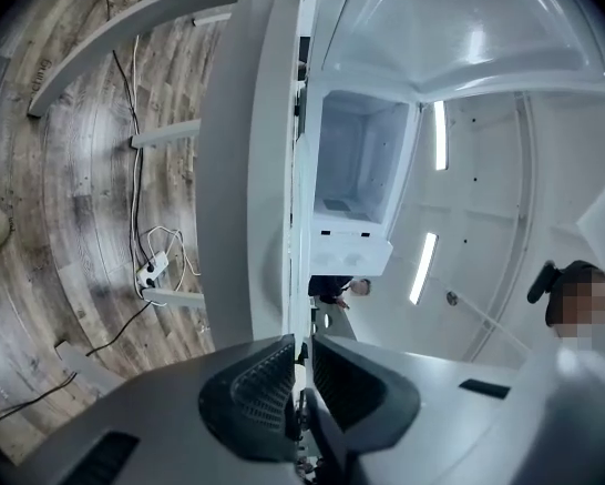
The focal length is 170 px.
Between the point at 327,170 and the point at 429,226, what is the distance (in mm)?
3494

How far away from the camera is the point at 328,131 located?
18.70 inches

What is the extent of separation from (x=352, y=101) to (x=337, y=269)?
0.439 meters

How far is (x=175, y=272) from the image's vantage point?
2.857ft

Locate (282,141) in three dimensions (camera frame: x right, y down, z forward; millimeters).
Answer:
(-13, -65, 99)

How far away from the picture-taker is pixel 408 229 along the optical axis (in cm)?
358.2

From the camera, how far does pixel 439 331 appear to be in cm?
224.5

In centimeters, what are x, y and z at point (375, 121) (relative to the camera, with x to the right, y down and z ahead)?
(20.5, -34.9, 39.9)

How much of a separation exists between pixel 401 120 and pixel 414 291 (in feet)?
9.218

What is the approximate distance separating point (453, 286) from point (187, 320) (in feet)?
11.915

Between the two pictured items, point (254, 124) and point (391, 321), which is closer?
point (254, 124)

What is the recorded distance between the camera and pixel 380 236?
0.395m

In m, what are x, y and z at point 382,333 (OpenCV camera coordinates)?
(1.603, 1.809, 2.863)

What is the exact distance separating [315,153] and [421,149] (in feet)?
14.025

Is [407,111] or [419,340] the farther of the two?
[419,340]

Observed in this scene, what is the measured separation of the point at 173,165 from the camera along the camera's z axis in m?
0.777

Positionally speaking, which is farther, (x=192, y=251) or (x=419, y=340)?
(x=419, y=340)

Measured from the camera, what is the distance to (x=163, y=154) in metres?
0.685

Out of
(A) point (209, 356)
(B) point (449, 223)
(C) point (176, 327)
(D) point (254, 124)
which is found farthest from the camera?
(B) point (449, 223)

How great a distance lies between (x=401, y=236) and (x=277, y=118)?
446.6 centimetres

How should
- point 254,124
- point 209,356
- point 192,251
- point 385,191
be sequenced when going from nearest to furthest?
point 209,356 → point 254,124 → point 385,191 → point 192,251

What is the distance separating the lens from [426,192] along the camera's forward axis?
9.984ft

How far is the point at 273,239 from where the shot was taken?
0.106 meters
